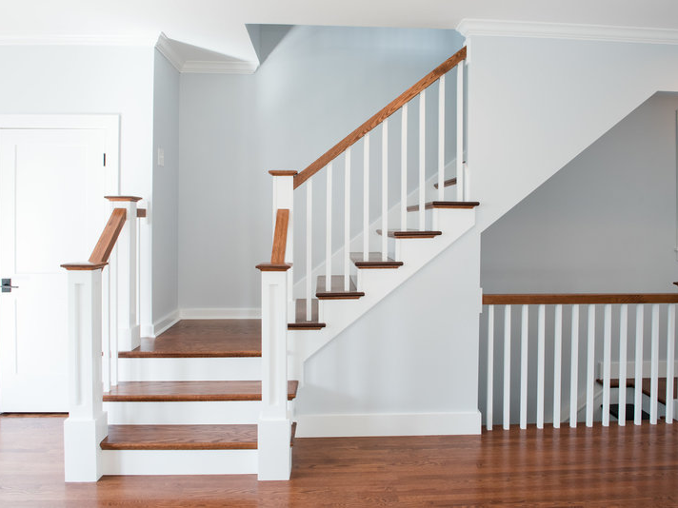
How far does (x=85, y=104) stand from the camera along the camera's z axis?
3667mm

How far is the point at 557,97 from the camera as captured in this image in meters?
3.42

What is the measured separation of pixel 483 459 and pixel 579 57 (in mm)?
2541

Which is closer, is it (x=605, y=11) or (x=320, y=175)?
(x=605, y=11)

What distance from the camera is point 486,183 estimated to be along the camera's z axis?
3.40 meters

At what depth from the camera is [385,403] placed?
3.36 metres

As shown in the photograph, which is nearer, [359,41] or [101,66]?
[101,66]

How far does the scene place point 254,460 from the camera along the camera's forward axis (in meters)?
2.80

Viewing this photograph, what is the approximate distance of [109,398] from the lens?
2.99 metres

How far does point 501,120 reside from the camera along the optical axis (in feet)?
11.1

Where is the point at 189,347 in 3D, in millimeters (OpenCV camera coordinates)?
(-928, 584, 3377)

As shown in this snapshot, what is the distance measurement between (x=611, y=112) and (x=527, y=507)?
246 centimetres

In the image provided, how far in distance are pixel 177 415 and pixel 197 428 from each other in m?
0.15

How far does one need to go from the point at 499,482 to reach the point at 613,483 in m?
0.57

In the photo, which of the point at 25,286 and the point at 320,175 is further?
the point at 320,175

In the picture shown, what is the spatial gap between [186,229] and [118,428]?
185cm

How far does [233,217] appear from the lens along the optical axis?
4.43 meters

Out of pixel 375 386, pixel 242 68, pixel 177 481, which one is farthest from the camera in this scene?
pixel 242 68

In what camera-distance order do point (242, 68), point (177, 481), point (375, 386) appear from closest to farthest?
point (177, 481) → point (375, 386) → point (242, 68)

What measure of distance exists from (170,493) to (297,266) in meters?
2.19

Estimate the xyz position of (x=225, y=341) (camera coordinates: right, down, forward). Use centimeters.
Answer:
(-74, 57, 352)

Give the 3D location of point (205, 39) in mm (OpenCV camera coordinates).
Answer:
(-922, -1482, 3736)

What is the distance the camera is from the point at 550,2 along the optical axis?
3040 mm
